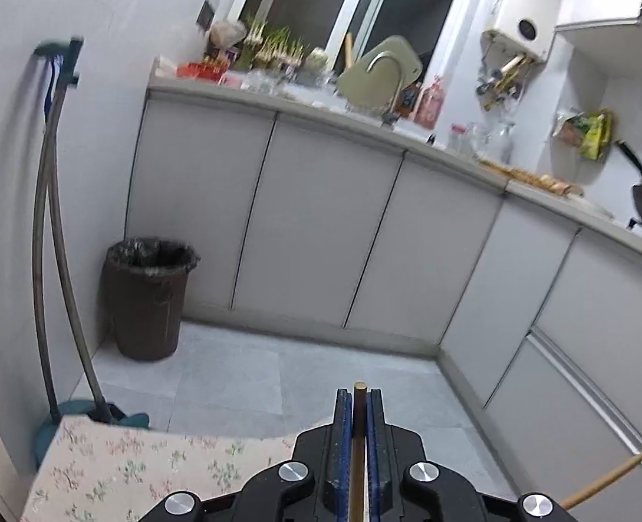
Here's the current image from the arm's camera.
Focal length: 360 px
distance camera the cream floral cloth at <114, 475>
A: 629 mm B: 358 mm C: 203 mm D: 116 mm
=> B
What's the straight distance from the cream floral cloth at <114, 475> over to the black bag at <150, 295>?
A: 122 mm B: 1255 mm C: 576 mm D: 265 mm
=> C
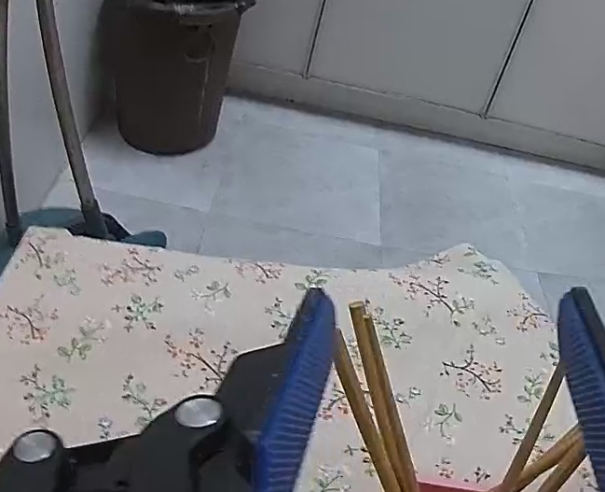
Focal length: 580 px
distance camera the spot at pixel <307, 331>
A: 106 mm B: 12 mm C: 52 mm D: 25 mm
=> A
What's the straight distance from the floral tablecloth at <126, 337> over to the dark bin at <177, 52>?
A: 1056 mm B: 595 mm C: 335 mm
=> B
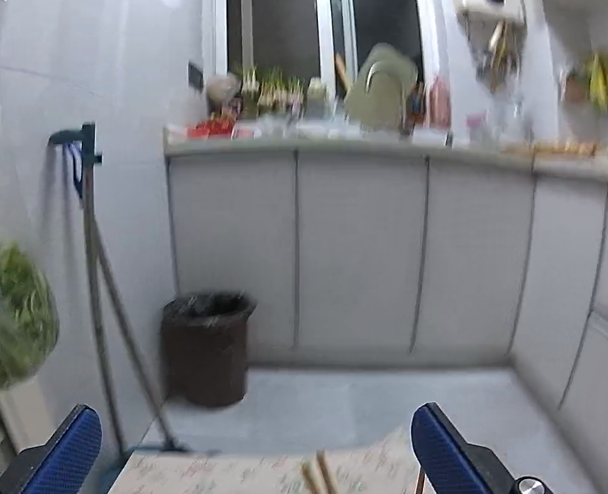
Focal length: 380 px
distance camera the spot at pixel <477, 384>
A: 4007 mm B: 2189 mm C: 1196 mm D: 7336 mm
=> C
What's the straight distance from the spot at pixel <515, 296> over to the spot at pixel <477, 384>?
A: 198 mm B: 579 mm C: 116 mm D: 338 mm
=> D
